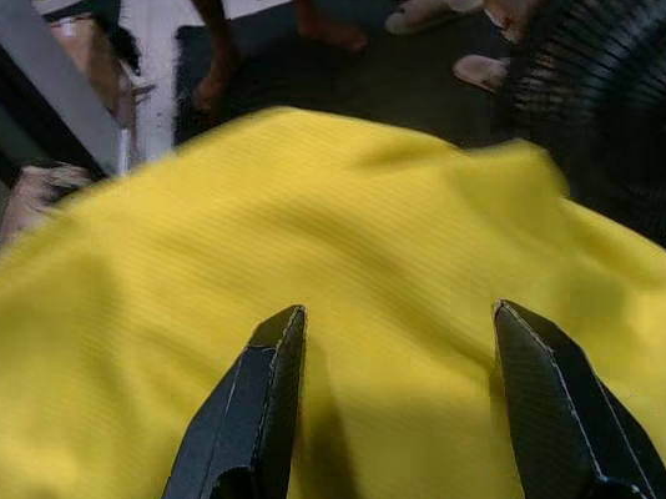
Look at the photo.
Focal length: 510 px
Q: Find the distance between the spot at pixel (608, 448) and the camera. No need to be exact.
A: ~7 centimetres
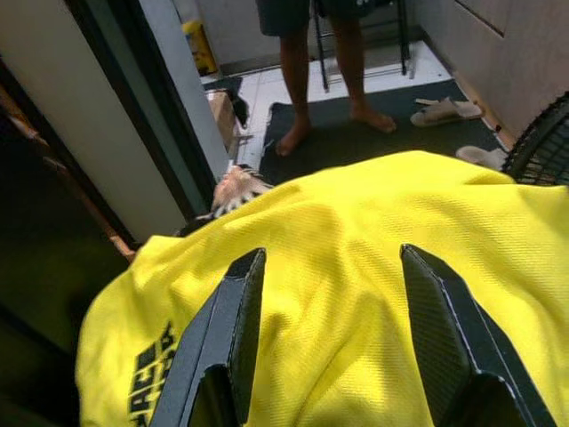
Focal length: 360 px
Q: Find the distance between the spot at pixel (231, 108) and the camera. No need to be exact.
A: ~132 centimetres
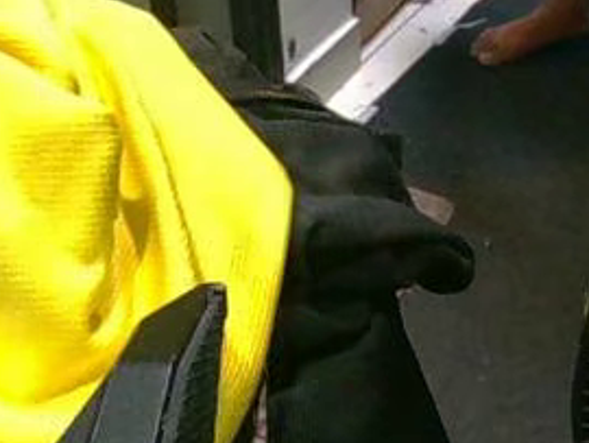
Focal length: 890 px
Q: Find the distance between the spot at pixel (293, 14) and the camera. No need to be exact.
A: ~112 centimetres
